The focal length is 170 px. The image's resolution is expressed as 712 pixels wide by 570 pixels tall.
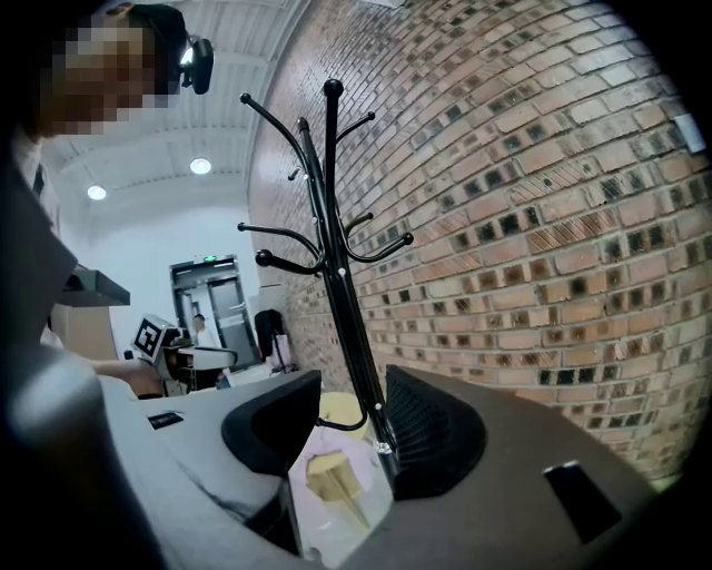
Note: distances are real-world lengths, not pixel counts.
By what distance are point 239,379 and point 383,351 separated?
16.168ft

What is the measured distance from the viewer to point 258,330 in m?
2.60

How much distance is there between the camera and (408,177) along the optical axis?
55.3 cm

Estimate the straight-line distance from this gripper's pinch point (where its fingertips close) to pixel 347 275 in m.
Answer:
0.20

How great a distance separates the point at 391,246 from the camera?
30.0 cm

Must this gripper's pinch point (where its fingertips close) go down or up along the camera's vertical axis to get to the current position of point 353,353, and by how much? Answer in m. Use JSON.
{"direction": "down", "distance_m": 0.075}

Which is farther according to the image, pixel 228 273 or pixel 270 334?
pixel 228 273

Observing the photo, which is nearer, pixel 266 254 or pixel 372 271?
pixel 266 254

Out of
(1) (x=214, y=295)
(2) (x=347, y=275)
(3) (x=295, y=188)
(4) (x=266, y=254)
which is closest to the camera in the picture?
(4) (x=266, y=254)

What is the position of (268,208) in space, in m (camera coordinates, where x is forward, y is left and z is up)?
(2.518, 1.462, 1.318)

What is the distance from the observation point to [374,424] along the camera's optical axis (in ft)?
0.95

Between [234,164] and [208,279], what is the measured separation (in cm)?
385.3

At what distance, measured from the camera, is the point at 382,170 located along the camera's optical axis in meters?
0.64

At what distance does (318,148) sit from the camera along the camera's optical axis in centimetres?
100.2

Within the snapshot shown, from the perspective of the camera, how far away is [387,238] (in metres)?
0.70

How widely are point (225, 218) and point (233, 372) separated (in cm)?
479.6

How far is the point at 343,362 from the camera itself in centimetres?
132.7

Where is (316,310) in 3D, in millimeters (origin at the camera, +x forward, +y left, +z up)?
(1547, 358, -232)

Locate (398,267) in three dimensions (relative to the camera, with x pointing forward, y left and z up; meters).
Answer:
(0.686, -0.189, 0.076)

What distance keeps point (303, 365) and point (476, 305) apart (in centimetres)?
286.1

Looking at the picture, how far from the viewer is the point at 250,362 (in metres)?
4.43

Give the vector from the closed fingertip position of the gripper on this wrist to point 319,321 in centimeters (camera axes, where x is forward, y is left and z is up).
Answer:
(142.7, 31.7, -28.3)

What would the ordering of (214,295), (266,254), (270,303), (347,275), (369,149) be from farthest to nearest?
(214,295) → (270,303) → (369,149) → (347,275) → (266,254)

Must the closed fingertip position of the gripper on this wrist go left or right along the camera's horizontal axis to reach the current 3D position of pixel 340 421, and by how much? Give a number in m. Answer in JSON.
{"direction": "left", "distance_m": 0.068}

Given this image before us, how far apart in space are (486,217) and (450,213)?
0.12 m

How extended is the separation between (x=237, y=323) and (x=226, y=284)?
1226mm

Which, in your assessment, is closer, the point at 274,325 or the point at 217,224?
the point at 274,325
